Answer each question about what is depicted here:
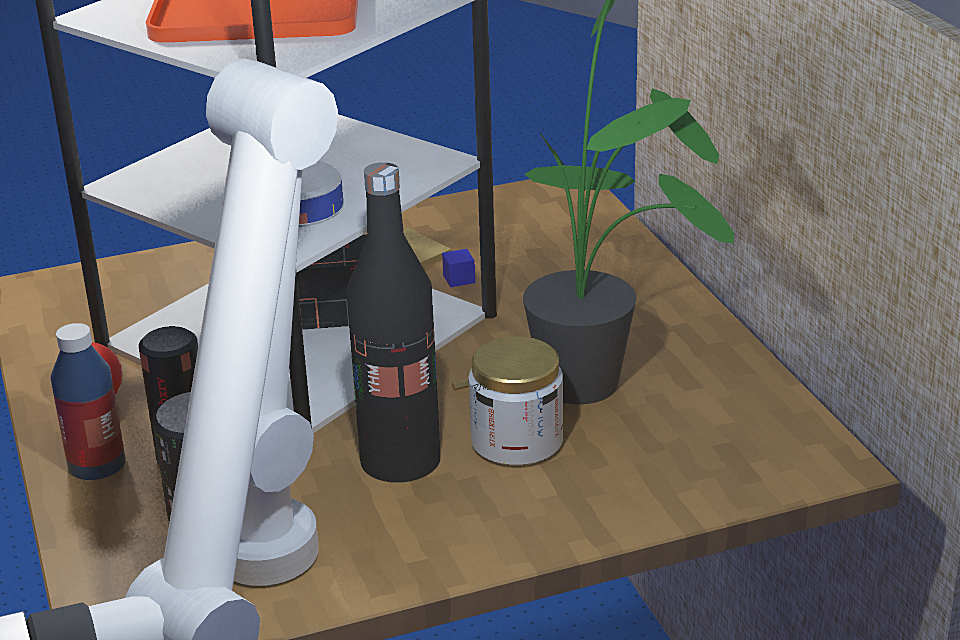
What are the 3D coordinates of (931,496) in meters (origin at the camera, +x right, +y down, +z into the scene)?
(0.437, 0.171, 1.593)

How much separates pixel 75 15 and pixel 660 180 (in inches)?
22.82

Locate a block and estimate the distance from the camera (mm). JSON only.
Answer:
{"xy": [458, 267], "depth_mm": 1831}

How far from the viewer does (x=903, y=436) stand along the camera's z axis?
5.319ft

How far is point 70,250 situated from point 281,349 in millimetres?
2236

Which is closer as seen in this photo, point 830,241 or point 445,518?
point 445,518

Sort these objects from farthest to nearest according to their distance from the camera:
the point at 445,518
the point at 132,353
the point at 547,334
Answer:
the point at 132,353, the point at 547,334, the point at 445,518

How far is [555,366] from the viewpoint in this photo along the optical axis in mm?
1513

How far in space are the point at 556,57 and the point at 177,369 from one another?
9.658 feet

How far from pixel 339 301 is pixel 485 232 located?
0.17 meters

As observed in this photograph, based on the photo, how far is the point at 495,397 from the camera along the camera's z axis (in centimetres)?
150.3

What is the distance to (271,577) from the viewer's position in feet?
4.57

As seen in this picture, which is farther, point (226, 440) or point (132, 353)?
point (132, 353)

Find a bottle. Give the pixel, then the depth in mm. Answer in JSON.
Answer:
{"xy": [86, 406], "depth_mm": 1502}

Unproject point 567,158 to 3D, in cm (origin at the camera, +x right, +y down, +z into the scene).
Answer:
(20.0, -36.9, 376.2)

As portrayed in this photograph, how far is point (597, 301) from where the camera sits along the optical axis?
160.3cm

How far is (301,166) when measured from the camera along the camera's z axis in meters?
1.26

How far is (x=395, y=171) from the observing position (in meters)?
1.40

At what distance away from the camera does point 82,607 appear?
117.4 cm
